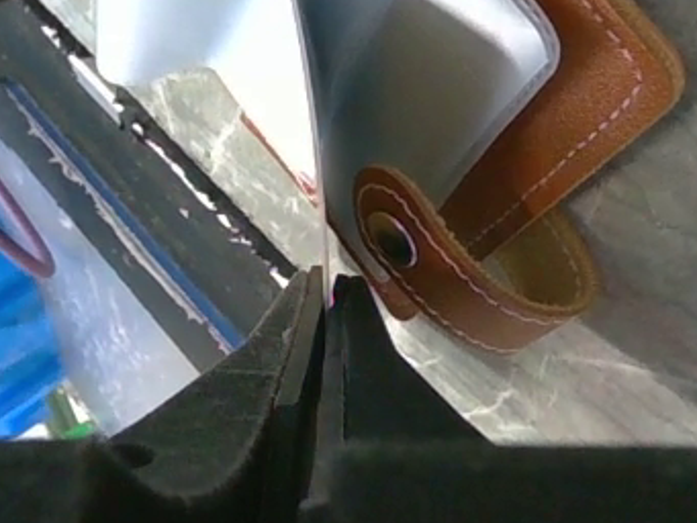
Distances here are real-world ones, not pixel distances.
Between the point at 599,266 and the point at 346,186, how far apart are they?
41 mm

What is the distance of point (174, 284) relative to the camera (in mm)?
307

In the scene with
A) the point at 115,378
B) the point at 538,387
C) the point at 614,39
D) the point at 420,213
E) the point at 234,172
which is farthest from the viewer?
the point at 115,378

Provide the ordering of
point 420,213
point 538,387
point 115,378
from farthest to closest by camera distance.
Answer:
1. point 115,378
2. point 538,387
3. point 420,213

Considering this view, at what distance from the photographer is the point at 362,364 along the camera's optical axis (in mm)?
102

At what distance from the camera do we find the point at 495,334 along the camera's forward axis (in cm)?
12.5

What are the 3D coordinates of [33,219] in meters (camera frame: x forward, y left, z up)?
(0.455, 0.161, 0.022)

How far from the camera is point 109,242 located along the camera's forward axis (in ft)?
1.130

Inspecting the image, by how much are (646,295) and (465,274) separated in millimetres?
29

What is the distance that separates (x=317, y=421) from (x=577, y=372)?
0.244 feet

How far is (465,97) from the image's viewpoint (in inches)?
4.66

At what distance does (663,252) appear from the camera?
0.120 metres

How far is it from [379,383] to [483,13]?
0.047 meters

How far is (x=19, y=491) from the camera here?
0.033 m

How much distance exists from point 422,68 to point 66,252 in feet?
1.142

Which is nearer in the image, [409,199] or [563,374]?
[409,199]

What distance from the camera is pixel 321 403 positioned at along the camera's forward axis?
9.5cm

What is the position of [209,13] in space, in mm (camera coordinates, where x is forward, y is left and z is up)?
(155, 25, 44)

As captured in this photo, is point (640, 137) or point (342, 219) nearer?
point (640, 137)

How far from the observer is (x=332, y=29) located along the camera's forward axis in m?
0.133

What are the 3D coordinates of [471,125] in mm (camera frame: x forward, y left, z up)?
(120, -17, 19)

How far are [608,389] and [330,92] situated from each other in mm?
67

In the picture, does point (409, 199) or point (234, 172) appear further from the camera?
point (234, 172)
